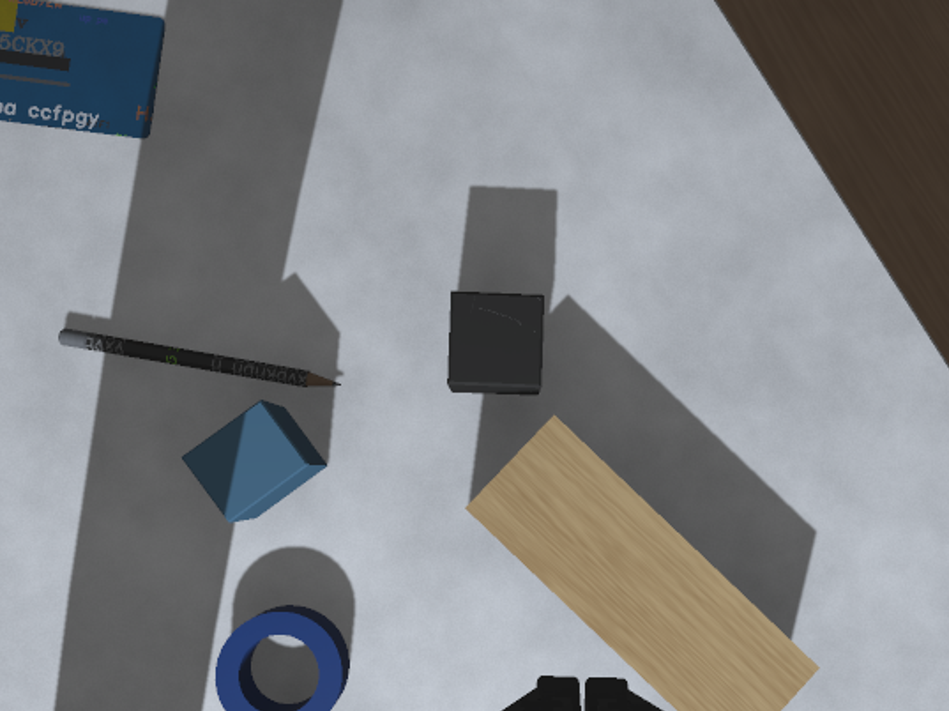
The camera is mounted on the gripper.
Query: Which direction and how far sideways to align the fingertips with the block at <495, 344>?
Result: 1 in left
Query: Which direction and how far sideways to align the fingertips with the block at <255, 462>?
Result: 5 in left
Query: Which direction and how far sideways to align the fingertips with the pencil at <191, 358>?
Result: 6 in left
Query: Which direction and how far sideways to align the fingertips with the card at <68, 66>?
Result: 8 in left
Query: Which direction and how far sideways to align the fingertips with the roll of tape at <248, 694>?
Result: 5 in left
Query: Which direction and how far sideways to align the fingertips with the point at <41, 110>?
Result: 9 in left
